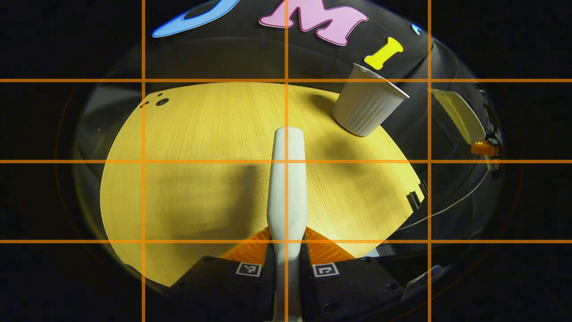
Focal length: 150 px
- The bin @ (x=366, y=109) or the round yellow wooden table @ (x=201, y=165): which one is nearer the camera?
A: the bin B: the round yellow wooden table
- B
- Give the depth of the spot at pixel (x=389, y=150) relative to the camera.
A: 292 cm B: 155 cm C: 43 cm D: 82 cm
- C
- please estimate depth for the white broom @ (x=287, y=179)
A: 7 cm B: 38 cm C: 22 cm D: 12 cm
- D
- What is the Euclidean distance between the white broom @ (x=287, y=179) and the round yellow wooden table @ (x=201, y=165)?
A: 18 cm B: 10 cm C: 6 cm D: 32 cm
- A
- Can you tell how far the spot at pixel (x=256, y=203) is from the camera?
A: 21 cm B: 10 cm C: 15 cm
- A
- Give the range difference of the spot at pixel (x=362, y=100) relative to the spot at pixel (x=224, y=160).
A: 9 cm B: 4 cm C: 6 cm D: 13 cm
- A
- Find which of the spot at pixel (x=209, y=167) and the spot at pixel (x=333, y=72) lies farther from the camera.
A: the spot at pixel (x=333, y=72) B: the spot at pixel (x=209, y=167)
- A
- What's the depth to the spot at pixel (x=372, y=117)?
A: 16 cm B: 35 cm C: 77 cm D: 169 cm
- B
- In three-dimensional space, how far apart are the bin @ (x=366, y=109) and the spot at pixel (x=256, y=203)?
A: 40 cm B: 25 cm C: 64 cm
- A
